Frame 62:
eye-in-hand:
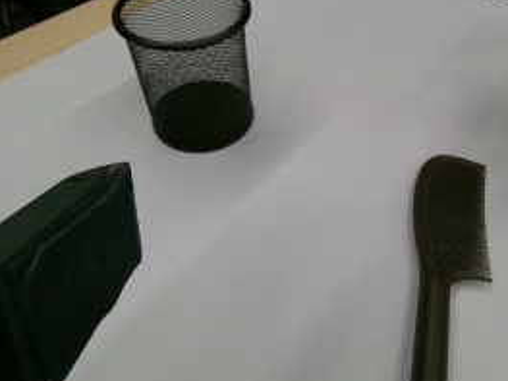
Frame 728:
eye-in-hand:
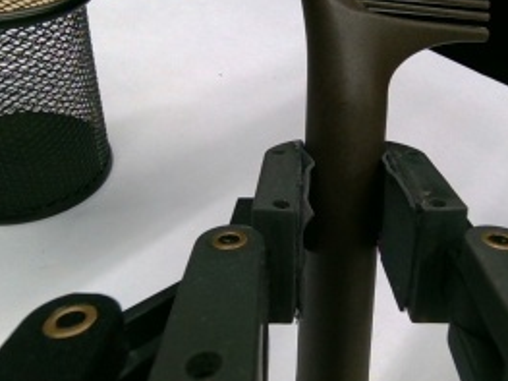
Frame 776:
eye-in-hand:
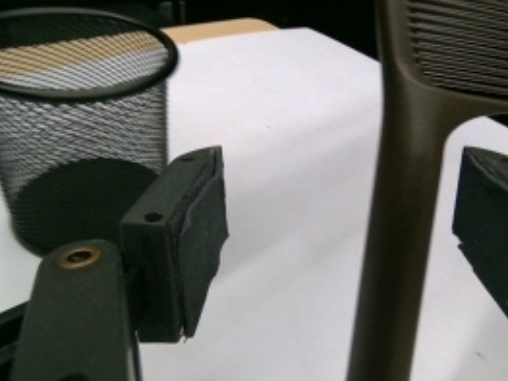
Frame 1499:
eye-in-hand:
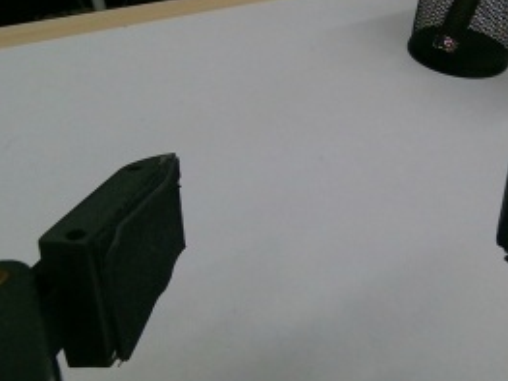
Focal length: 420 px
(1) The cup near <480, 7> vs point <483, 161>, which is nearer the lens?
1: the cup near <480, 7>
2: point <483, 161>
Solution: 2
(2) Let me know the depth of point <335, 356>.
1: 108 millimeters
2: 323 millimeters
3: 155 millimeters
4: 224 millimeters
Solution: 3
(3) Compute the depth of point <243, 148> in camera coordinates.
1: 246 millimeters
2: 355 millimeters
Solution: 1
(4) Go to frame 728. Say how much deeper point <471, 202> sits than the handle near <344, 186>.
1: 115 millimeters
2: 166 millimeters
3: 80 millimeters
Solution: 2
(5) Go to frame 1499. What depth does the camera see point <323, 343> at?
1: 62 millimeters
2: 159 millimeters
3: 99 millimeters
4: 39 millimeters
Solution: 2
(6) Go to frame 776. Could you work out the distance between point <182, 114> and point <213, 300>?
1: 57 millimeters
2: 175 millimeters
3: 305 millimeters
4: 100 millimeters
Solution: 2
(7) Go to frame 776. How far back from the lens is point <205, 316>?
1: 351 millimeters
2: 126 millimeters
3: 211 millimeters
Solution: 3
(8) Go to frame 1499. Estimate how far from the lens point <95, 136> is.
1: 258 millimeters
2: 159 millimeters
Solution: 1
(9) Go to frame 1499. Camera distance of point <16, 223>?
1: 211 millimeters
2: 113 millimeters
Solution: 1
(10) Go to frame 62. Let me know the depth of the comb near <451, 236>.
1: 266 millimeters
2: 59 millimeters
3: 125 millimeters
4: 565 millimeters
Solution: 1
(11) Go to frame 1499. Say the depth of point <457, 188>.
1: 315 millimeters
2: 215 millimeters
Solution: 2
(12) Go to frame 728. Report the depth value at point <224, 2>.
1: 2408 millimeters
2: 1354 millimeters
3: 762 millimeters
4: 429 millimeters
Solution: 4
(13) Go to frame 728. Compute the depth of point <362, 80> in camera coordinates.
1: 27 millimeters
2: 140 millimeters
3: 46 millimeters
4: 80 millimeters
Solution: 4
